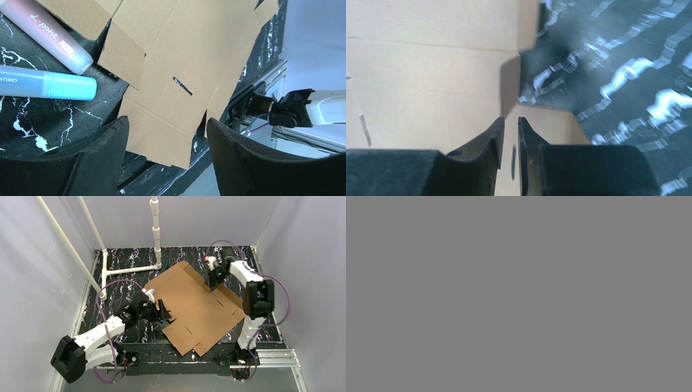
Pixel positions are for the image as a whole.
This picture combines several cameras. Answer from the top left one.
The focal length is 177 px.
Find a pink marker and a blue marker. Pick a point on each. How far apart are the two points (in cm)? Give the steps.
Pink marker: at (53, 35), depth ~ 14.6 cm
Blue marker: at (53, 83), depth ~ 15.2 cm
Difference across the image ~ 4.1 cm
Depth difference = 15.2 - 14.6 = 0.6 cm
Distance = sqrt(difference across the image**2 + depth difference**2) = sqrt(4.1**2 + 0.6**2) = 4.1 cm
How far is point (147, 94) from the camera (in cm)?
24.7
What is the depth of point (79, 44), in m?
0.165
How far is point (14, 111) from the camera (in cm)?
15.2
